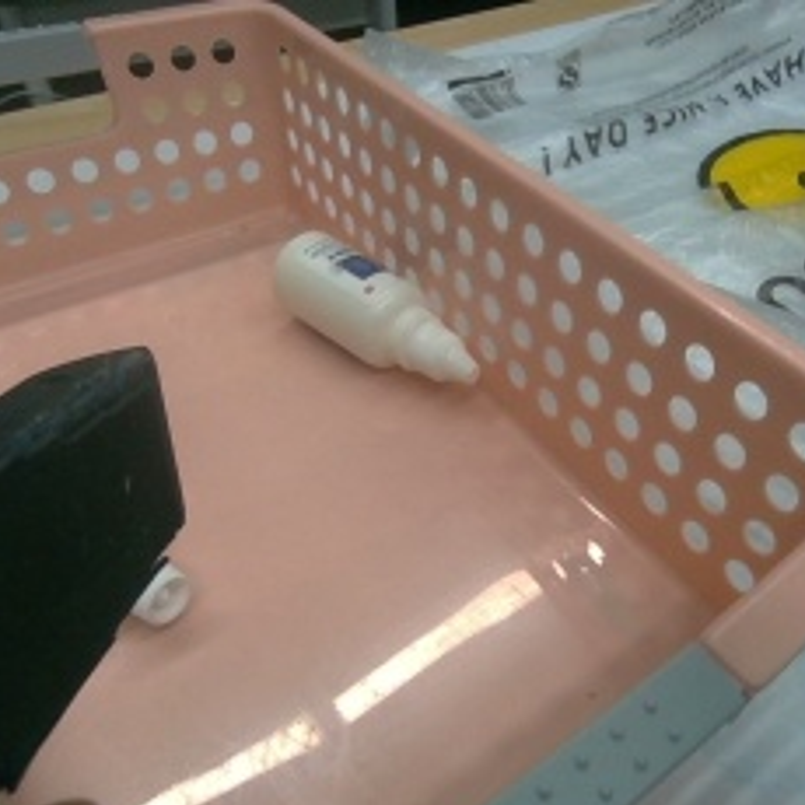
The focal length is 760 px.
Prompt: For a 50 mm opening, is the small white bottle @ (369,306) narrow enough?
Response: Yes.

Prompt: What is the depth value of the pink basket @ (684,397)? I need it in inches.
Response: 7 in.

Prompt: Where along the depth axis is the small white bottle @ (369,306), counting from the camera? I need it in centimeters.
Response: 24 cm.

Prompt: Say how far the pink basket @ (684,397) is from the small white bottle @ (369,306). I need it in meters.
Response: 0.11 m.

